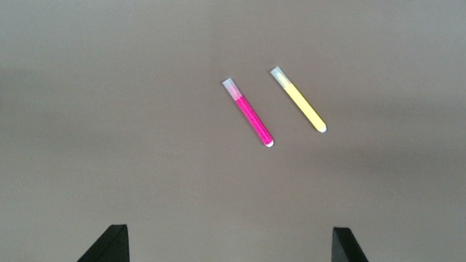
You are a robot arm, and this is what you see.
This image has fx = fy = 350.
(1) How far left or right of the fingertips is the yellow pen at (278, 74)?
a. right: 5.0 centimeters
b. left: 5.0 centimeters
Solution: a.
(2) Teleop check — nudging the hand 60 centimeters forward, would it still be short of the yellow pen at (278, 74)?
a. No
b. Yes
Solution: a.
